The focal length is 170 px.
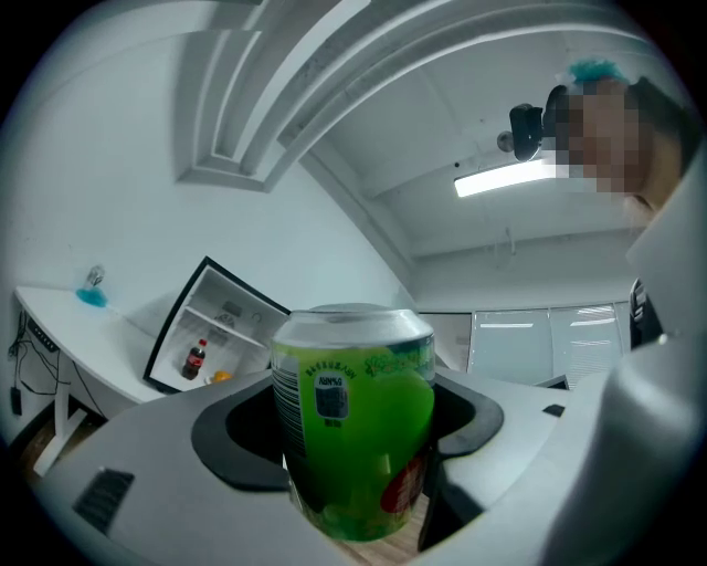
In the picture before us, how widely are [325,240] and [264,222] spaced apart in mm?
552

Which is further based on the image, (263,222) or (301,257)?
(301,257)

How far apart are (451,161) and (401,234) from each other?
4.802 ft

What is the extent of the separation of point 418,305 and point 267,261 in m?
2.365

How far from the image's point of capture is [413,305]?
2637 millimetres

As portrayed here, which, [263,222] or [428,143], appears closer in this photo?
[263,222]

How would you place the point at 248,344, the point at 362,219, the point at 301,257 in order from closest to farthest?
the point at 248,344 < the point at 301,257 < the point at 362,219

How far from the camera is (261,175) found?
3.510 feet

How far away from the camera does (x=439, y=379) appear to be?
0.075 m

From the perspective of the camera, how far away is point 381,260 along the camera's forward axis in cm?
208.5

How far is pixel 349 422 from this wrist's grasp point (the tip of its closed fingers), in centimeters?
5.8

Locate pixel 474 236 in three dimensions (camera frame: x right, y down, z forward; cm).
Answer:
(178.8, -71.3, 209.1)

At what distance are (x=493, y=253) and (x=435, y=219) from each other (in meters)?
1.037

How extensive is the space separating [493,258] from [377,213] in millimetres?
1870

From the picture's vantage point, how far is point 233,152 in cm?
85.5

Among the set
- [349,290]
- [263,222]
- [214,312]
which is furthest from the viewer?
[349,290]

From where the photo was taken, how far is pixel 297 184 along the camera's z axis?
1295mm

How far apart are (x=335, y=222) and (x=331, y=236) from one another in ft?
0.527

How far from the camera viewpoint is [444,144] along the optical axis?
1274 millimetres

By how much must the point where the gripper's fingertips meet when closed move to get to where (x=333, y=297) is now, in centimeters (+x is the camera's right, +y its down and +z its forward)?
(-18.6, 6.8, 136.8)

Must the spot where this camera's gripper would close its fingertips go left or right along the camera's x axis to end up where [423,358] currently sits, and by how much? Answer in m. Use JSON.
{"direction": "right", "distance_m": 0.022}

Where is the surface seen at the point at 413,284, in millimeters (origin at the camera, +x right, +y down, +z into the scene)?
(1092, 6, 2897)

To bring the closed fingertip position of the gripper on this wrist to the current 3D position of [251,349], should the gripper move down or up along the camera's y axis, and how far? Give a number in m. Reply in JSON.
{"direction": "down", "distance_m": 0.264}

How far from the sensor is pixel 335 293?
1500 mm

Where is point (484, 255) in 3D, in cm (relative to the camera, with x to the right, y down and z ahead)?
(202.5, -43.9, 216.6)

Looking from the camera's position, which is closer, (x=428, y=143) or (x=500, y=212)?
(x=428, y=143)

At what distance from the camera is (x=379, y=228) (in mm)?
2347
